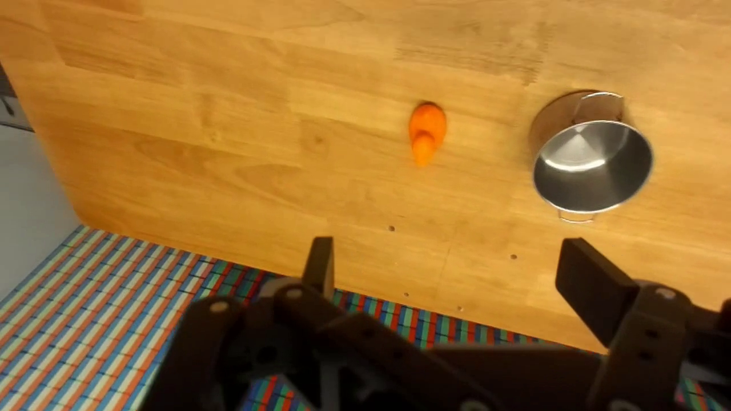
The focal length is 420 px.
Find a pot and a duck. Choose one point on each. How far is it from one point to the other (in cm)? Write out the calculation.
Pot: at (594, 165), depth ≈ 42.4 cm
Duck: at (429, 125), depth ≈ 42.0 cm
Gap in the image plane ≈ 17.3 cm
Depth gap = 42.4 − 42.0 = 0.4 cm
Total distance = √(gap in the image plane² + depth gap²) = √(17.3² + 0.4²) = 17.3 cm
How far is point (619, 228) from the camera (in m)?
0.475
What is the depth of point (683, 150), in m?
0.403
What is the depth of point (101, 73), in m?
0.505
